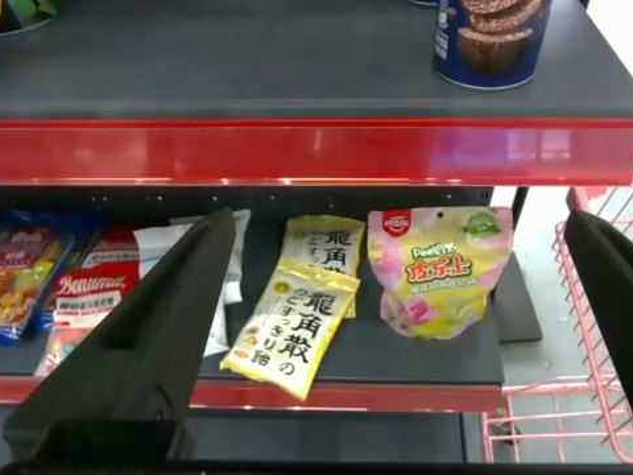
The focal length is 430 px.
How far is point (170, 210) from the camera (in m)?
0.746
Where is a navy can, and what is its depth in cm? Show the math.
Position in the image: (491, 31)
Edge pixels: (435, 44), (541, 44)
Apparent span = 541 − 435 = 106 px
True span ≈ 6.0 cm
Distance = focal length × true span / apparent span = 430 × 6.0 / 106 = 24.3 cm
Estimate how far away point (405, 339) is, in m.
0.614
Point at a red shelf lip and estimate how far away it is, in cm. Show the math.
Position in the image: (441, 151)
Edge pixels: (296, 119), (296, 184)
Apparent span = 184 − 119 = 65 px
True span ≈ 3.8 cm
Distance = focal length × true span / apparent span = 430 × 3.8 / 65 = 25.1 cm
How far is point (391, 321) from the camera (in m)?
0.621
